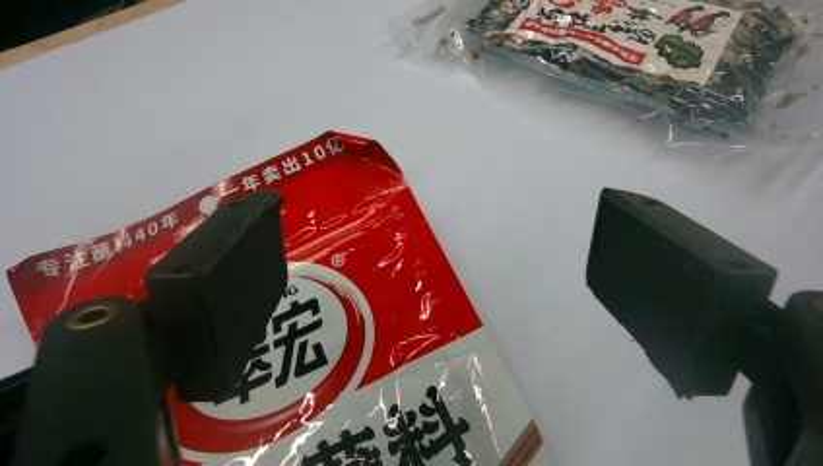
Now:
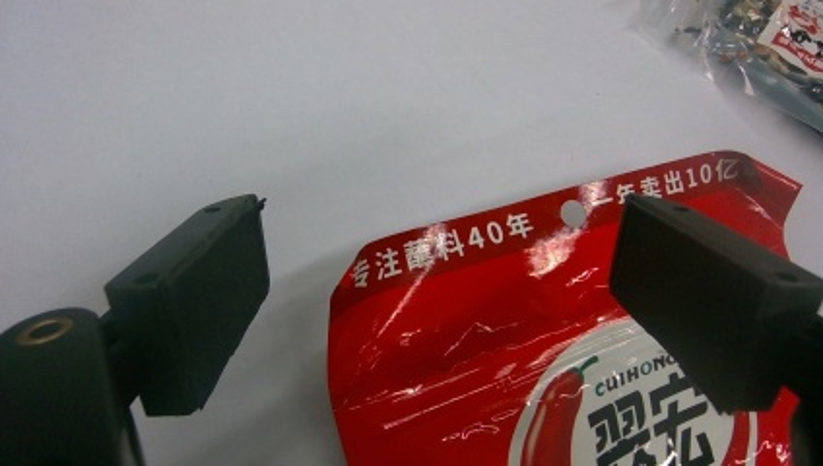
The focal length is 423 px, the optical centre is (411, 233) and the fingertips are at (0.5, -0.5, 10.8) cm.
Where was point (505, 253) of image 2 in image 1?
[160, 239]
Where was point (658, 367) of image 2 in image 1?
[281, 299]
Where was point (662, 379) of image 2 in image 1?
[285, 307]
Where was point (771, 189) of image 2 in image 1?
[370, 150]
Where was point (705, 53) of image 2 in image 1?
[460, 55]
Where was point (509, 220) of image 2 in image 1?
[163, 219]
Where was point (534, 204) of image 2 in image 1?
[181, 205]
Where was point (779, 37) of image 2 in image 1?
[525, 22]
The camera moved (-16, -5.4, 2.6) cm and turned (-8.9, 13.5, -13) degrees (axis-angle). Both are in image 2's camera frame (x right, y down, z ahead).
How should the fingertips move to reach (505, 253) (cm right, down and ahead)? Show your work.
Same point in image 1: (160, 239)
Lens distortion: small
Corrected for the turn = (160, 239) rotated by (8.9, -13.5, 13) degrees = (7, 85)
Shift in x = 7 − 505 = -498 px
Pixels from centre = 7 − 411 = -404 px
Depth = (focal length × move right − pixels from centre × move ahead) ÷ shift = (423 × (-16) − (-404) × 2.6) ÷ (-498) = (-6768 − (-1050.4)) ÷ (-498) = -5717.6 ÷ (-498) = 11.5 cm
Right of the camera = (x − centre x) × depth ÷ focal length = (505 − 411) × 11.5 ÷ 423 = 2.6 cm
Down from the camera = (y − centre y) × depth ÷ focal length = (253 − 233) × 11.5 ÷ 423 = 0.5 cm
Offset = (right, down, depth) − fingertips = (2.6, 0.5, 11.5) − (0.5, -0.5, 10.8) = (2.1, 1.0, 0.7) cm
Between the fingers? maybe
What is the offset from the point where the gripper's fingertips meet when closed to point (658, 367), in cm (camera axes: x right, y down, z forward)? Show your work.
Same point in image 1: (281, 299)
Lens distortion: small
Corrected for the turn = (281, 299) rotated by (8.9, -13.5, 13) degrees = (158, 190)
Shift in x = 158 − 658 = -500 px
Pixels from centre = 158 − 411 = -253 px
Depth = (focal length × move right − pixels from centre × move ahead) ÷ shift = (423 × (-16) − (-253) × 2.6) ÷ (-500) = (-6768 − (-657.8)) ÷ (-500) = -6110.2 ÷ (-500) = 12.2 cm
Right of the camera = (x − centre x) × depth ÷ focal length = (658 − 411) × 12.2 ÷ 423 = 7.1 cm
Down from the camera = (y − centre y) × depth ÷ focal length = (367 − 233) × 12.2 ÷ 423 = 3.9 cm
Offset = (right, down, depth) − fingertips = (7.1, 3.9, 12.2) − (0.5, -0.5, 10.8) = (6.6, 4.4, 1.4) cm
Between the fingers? no
